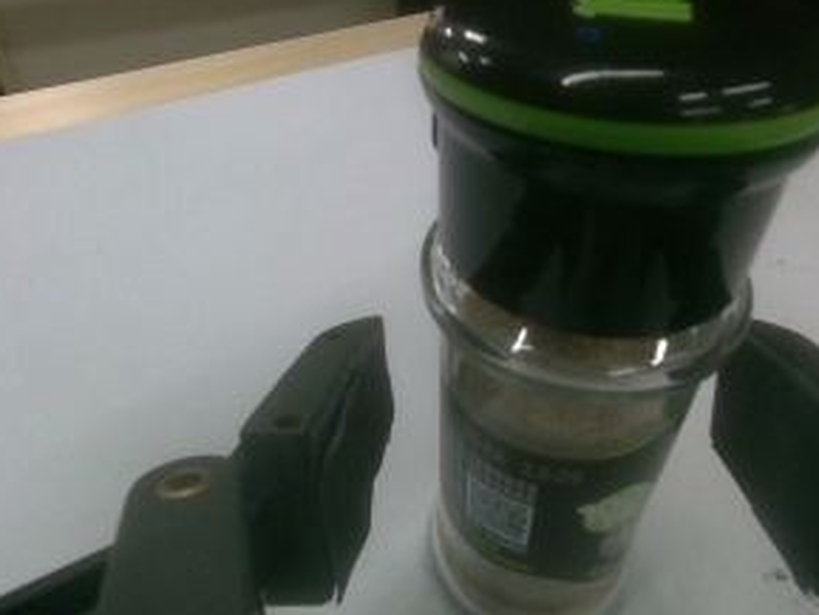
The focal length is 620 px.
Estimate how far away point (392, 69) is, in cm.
32.8
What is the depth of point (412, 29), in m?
0.43
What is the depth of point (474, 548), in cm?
10.4
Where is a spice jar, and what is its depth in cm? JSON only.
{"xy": [636, 103], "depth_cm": 4.1}
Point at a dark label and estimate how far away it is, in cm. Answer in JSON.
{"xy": [545, 514], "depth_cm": 8.8}
